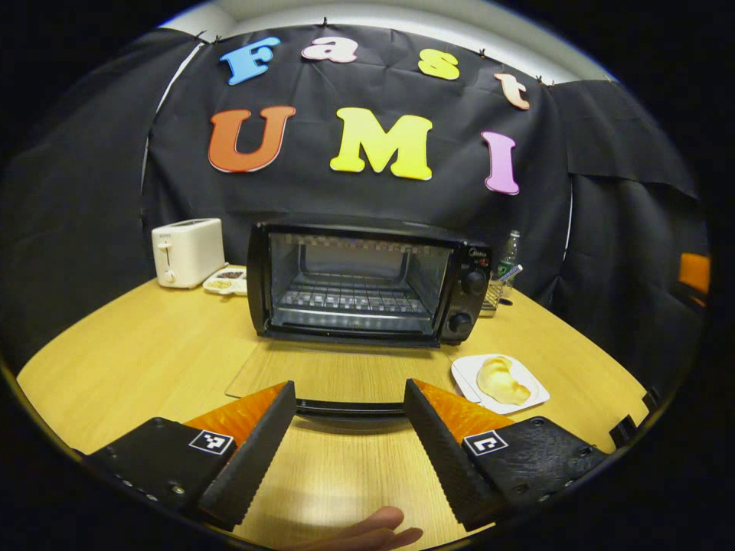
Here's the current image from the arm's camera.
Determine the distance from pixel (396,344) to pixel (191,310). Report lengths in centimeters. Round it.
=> 36
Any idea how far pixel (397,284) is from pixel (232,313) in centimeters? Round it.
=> 32
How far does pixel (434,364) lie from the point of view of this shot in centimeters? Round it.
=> 30
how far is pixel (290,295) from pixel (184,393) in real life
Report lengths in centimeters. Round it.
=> 24
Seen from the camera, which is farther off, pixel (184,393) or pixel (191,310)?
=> pixel (191,310)
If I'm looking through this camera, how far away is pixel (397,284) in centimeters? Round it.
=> 49
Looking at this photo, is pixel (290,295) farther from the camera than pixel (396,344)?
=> Yes
